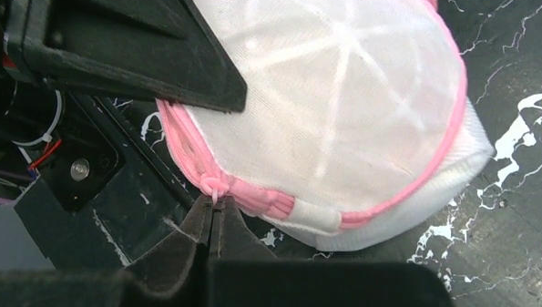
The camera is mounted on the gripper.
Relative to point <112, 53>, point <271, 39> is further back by three centimetres.
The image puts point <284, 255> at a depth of twenty-eight centimetres.
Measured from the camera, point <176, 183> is thirty-one centimetres away.
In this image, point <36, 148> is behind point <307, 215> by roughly eighteen centimetres.
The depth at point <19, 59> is twelve centimetres.
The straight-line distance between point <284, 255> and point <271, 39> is sixteen centimetres.
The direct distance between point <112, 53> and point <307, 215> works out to ten centimetres.
